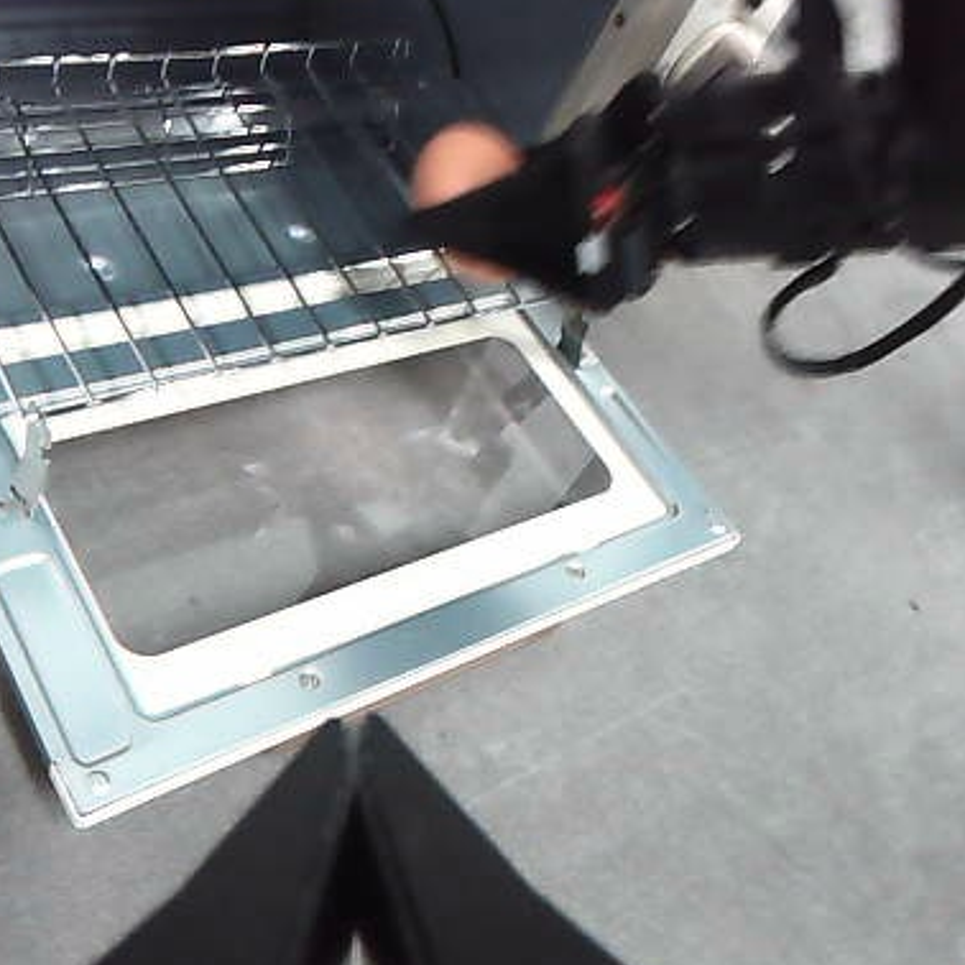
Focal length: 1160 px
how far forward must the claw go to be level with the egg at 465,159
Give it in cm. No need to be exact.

33

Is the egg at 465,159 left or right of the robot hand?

right

